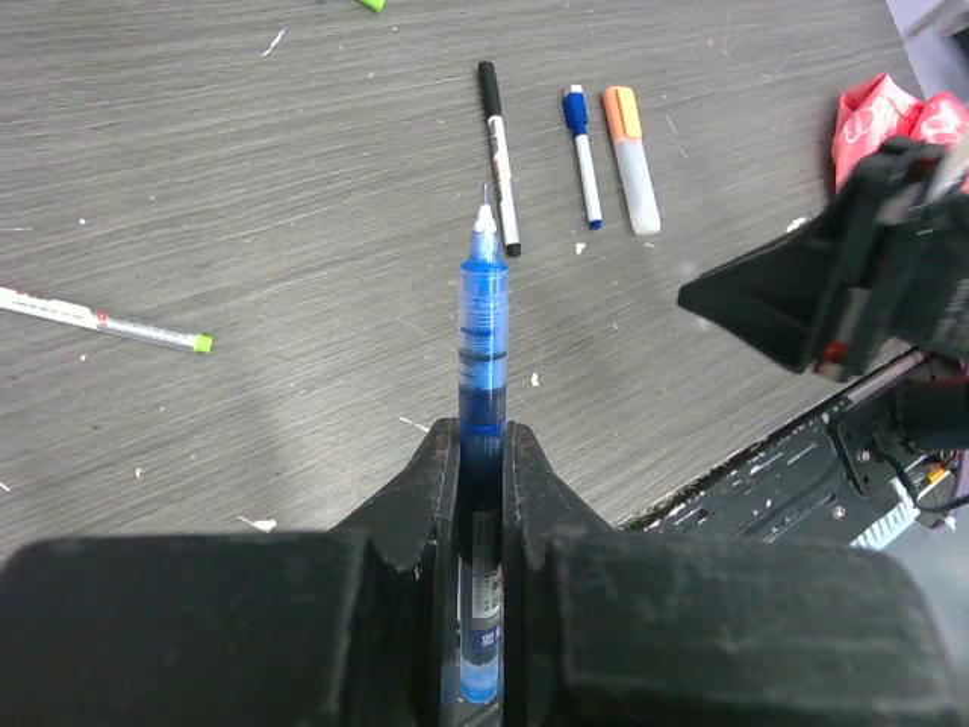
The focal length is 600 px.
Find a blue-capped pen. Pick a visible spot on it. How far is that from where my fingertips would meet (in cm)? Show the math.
Where the fingertips would meet: pixel (476, 433), depth: about 14.9 cm
Blue-capped pen: pixel (573, 105), depth: about 43.8 cm
Ahead = object depth - fingertip depth = 43.8 - 14.9 = 28.9 cm
Right of the fingertips: about 6.7 cm
Down from the fingertips: about -21.0 cm
Straight-line distance = sqrt(ahead^2 + right^2 + down^2) = sqrt(28.9^2 + 6.7^2 + (-21.0)^2) = 36.3 cm
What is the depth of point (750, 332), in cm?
30.6
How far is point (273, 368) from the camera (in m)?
0.337
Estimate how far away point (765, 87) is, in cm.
54.5
